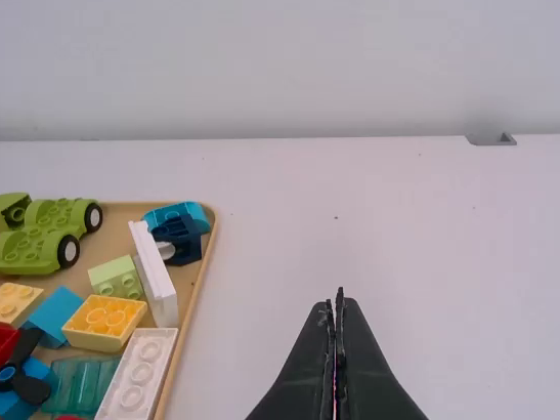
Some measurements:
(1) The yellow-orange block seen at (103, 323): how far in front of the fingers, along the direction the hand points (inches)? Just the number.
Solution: 5.4
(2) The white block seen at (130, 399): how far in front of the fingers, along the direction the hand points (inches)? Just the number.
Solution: 3.5
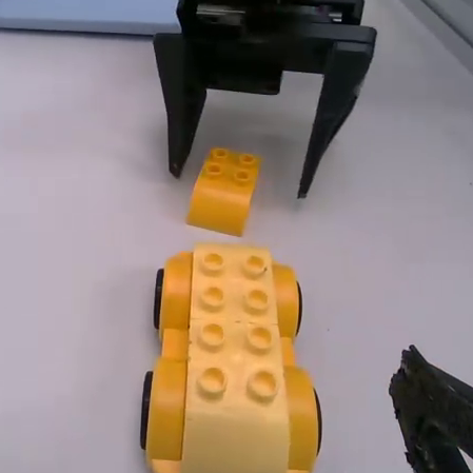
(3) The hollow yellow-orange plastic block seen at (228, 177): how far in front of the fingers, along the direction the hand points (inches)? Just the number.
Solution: 5.9
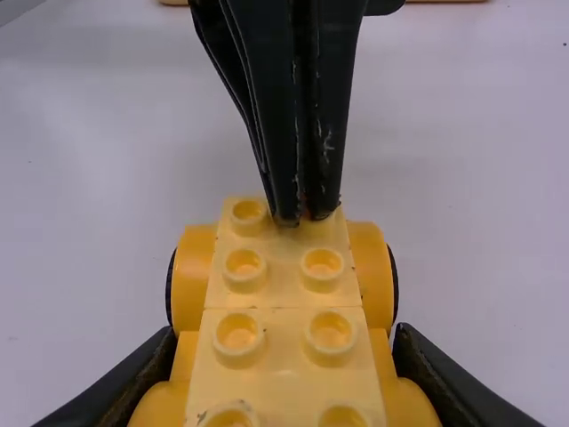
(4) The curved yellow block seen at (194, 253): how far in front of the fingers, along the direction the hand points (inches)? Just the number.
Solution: 0.3
